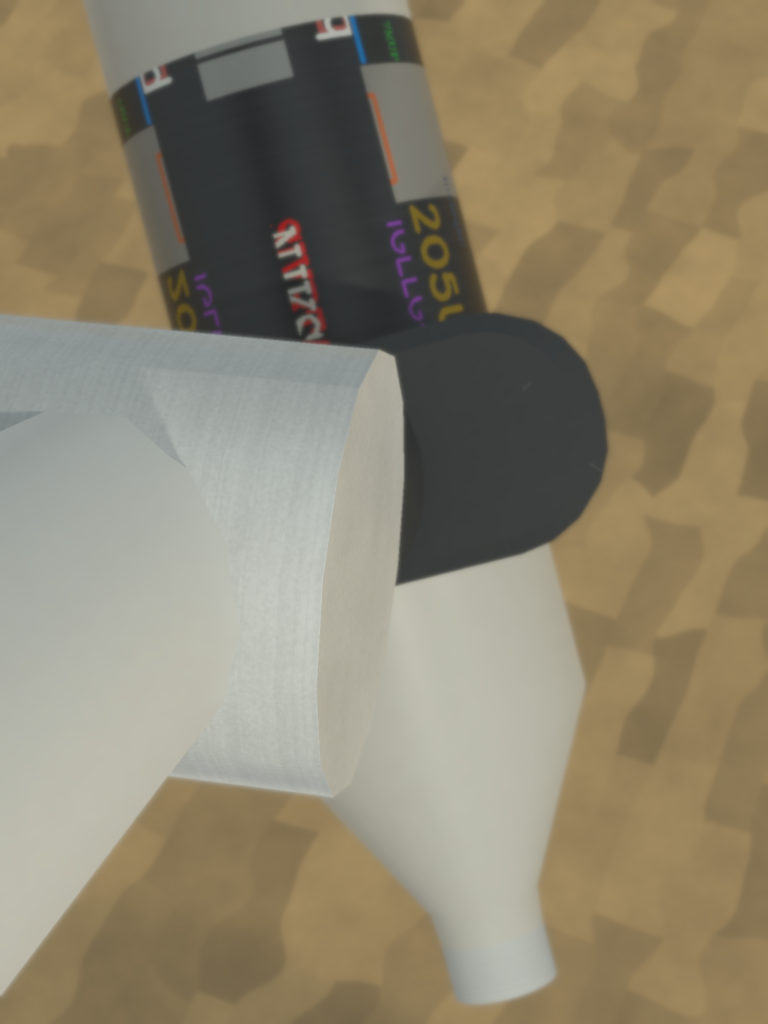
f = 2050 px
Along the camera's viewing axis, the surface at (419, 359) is 18.5 inches out.
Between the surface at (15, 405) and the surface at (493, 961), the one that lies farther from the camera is the surface at (493, 961).
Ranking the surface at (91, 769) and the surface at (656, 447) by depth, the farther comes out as the surface at (656, 447).
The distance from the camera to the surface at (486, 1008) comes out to 55.5 inches.
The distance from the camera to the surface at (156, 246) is 22.2 inches.
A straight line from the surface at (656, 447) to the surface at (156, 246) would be 46.7 inches long.
